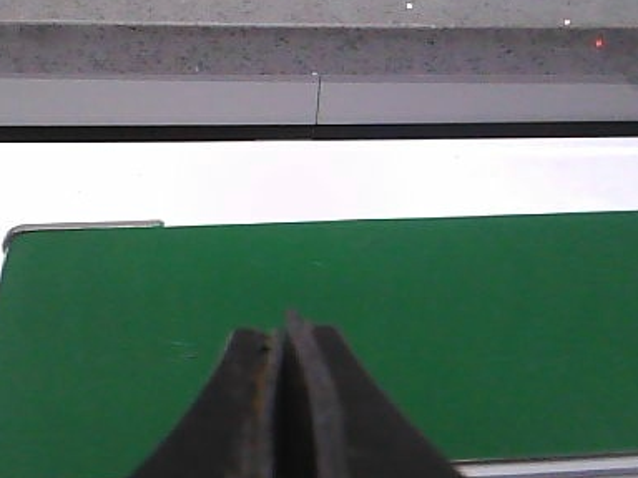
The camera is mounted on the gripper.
(1) Give me the depth of the point at <108, 326>. (Unit: m) Number only.
Solution: 0.363
(2) Give me the depth of the point at <68, 75>. (Unit: m) Number only.
Solution: 0.565
(3) Give me the depth of the point at <424, 443>. (Unit: m) Number only.
Solution: 0.084
(4) Give me the depth of the point at <171, 228>. (Unit: m) Number only.
Solution: 0.418
(5) Give me the depth of the point at <409, 266>. (Unit: m) Number only.
Solution: 0.406
(6) Give me the depth of the point at <240, 379>. (Unit: m) Number only.
Solution: 0.100
